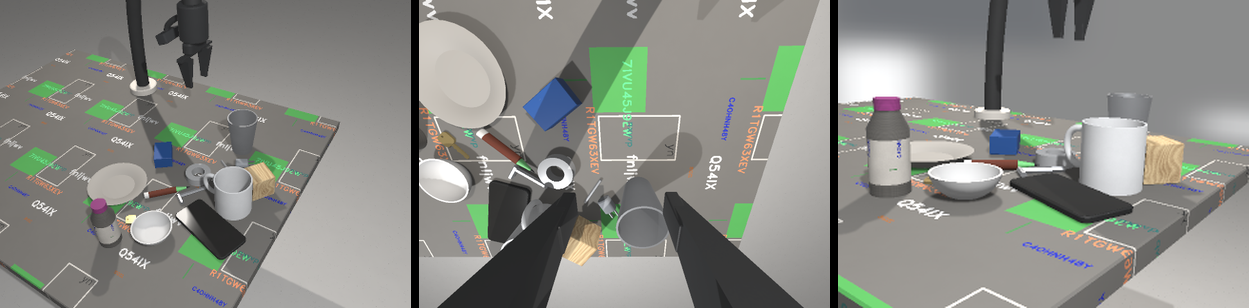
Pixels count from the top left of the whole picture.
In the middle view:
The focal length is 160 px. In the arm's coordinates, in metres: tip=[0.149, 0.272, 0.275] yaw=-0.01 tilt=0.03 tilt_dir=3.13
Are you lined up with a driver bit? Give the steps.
Driver bit: pixel (593, 190)
Spot straight below the gripper: (623, 133)
Error right in the picture ≈ -0.058 m
Error up in the picture ≈ -0.113 m
Picture right, in the arm's axes = (cos(yaw), sin(yaw)) = (cos(-0.01), sin(-0.01)) = (1.000, -0.010)
Picture up, in the arm's axes = (-sin(yaw), cos(yaw)) = (0.010, 1.000)
Move = error right × picture right + error up × picture up = -0.058 × (1.000, -0.010) + (-0.113) × (0.010, 1.000) = (-0.059, -0.112) m
Goal = tip + move = (0.149, 0.272) + (-0.059, -0.112) = (0.090, 0.160) m
Length of the move = √((-0.059)² + (-0.112)²) = 0.127 m
Lined up (within 0.02 m)? 0.127 ≥ 0.02, so no
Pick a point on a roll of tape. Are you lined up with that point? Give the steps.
Roll of tape: pixel (551, 176)
Spot straight below the gripper: (623, 133)
Error right in the picture ≈ -0.132 m
Error up in the picture ≈ -0.079 m
Picture right, in the arm's axes = (cos(yaw), sin(yaw)) = (cos(-0.01), sin(-0.01)) = (1.000, -0.010)
Picture up, in the arm's axes = (-sin(yaw), cos(yaw)) = (0.010, 1.000)
Move = error right × picture right + error up × picture up = -0.132 × (1.000, -0.010) + (-0.079) × (0.010, 1.000) = (-0.133, -0.078) m
Goal = tip + move = (0.149, 0.272) + (-0.133, -0.078) = (0.016, 0.194) m
Length of the move = √((-0.133)² + (-0.078)²) = 0.154 m
Lined up (within 0.02 m)? 0.154 ≥ 0.02, so no
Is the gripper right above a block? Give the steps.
Block: pixel (553, 104)
Spot straight below the gripper: (623, 133)
Error right in the picture ≈ -0.103 m
Error up in the picture ≈ 0.050 m
Picture right, in the arm's axes = (cos(yaw), sin(yaw)) = (cos(-0.01), sin(-0.01)) = (1.000, -0.010)
Picture up, in the arm's axes = (-sin(yaw), cos(yaw)) = (0.010, 1.000)
Move = error right × picture right + error up × picture up = -0.103 × (1.000, -0.010) + 0.050 × (0.010, 1.000) = (-0.102, 0.051) m
Goal = tip + move = (0.149, 0.272) + (-0.102, 0.051) = (0.047, 0.323) m
Length of the move = √((-0.102)² + 0.051²) = 0.114 m
Lined up (within 0.02 m)? 0.114 ≥ 0.02, so no
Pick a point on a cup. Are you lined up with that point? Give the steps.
Cup: pixel (641, 221)
Spot straight below the gripper: (623, 133)
Error right in the picture ≈ 0.031 m
Error up in the picture ≈ -0.140 m
Picture right, in the arm's axes = (cos(yaw), sin(yaw)) = (cos(-0.01), sin(-0.01)) = (1.000, -0.010)
Picture up, in the arm's axes = (-sin(yaw), cos(yaw)) = (0.010, 1.000)
Move = error right × picture right + error up × picture up = 0.031 × (1.000, -0.010) + (-0.140) × (0.010, 1.000) = (0.030, -0.140) m
Goal = tip + move = (0.149, 0.272) + (0.030, -0.140) = (0.179, 0.132) m
Length of the move = √(0.030² + (-0.140)²) = 0.143 m
Lined up (within 0.02 m)? 0.143 ≥ 0.02, so no
